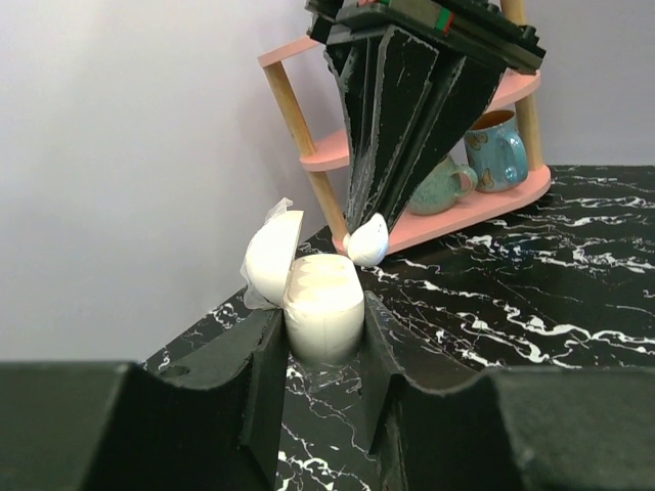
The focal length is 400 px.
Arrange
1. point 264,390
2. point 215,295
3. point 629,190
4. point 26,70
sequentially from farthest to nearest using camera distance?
point 215,295, point 629,190, point 26,70, point 264,390

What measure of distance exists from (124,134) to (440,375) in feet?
2.156

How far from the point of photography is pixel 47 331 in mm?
590

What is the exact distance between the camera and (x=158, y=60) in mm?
612

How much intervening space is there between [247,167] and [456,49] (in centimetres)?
63.5

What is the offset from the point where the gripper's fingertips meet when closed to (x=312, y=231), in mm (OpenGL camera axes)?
(-33, 58, -718)

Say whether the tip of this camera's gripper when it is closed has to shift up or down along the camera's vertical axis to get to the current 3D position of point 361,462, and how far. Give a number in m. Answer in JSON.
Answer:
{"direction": "down", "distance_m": 0.190}

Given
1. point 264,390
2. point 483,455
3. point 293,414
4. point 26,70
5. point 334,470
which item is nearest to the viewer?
point 483,455

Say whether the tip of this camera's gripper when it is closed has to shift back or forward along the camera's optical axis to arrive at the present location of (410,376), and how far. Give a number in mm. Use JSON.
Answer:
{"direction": "back", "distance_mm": 78}

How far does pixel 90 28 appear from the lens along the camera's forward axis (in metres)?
0.551

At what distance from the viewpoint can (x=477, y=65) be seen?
0.149 metres

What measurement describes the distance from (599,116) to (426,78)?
2.389ft

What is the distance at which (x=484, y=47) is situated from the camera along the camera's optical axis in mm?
148

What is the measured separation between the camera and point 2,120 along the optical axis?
51.2 centimetres

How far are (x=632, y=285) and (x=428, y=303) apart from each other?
0.768ft

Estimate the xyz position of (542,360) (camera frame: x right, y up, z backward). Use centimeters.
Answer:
(22.2, -11.6, -41.1)

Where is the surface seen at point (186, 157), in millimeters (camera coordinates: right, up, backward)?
(-239, 155, -668)

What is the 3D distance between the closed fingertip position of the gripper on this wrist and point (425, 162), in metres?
0.069

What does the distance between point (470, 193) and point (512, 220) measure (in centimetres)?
9.1

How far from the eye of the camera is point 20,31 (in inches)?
19.97

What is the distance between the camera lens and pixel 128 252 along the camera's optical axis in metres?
0.640

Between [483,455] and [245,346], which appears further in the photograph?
[245,346]

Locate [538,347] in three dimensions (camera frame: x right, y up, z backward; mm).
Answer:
(225, -105, -425)

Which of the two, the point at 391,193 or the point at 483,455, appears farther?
the point at 391,193

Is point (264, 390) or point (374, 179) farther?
point (374, 179)

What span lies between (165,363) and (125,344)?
0.252 feet

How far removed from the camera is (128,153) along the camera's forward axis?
61.1 cm
